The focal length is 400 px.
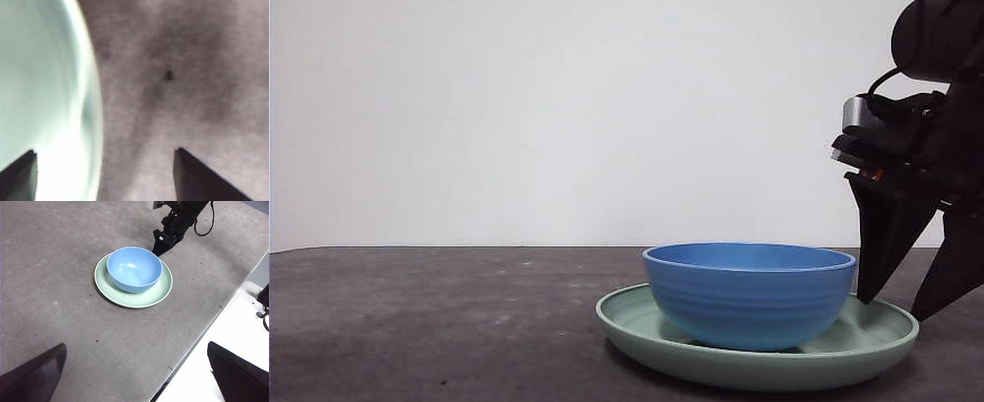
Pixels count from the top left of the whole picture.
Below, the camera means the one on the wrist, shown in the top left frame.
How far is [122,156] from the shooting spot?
152 millimetres

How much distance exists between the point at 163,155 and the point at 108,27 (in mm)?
50

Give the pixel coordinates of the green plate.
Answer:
[44,77]

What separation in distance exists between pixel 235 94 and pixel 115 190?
0.186 feet

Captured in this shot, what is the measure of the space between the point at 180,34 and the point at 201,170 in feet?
0.169

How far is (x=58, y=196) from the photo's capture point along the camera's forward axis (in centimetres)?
14.5

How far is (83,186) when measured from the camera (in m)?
0.133

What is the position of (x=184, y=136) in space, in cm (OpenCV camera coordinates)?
(1.7, 1.3, 14.5)

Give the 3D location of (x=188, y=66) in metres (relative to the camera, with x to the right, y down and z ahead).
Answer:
(0.019, -0.012, 0.141)

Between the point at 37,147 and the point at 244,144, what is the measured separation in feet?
0.248

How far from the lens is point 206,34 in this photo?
13.8 centimetres

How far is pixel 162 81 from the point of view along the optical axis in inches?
5.65

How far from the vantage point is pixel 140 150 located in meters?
0.150

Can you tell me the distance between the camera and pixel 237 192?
9.7 centimetres

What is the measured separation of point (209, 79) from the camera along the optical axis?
14.0 cm
